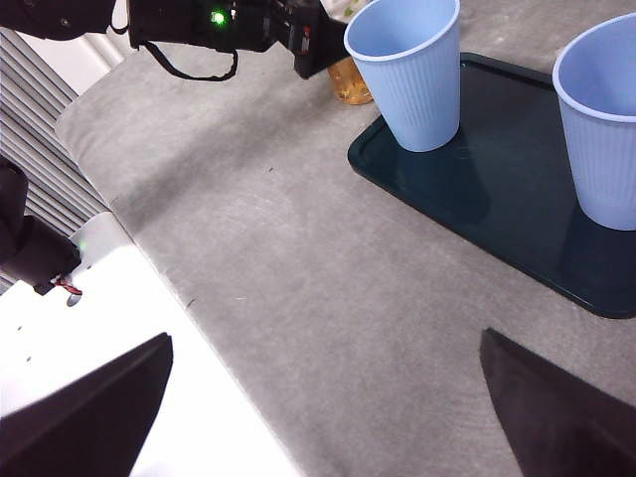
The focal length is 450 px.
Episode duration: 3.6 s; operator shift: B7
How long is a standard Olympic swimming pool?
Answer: A standard Olympic swimming pool is 50 metres long.
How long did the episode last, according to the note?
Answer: The episode lasted 3.6 s.
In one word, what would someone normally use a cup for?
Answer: Drinking
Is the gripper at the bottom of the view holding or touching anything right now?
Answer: No, its fingers are open and there is nothing between them.
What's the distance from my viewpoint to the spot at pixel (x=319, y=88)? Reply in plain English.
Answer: The distance from the camera to the spot at pixel (x=319, y=88) is 505 millimeters.
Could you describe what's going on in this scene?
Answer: A grey tabletop holds a dark tray with light blue cups standing on it. Black robotic equipment with a small green light reaches in from the upper left, and the dark fingers of the camera's own gripper show at the bottom corners.
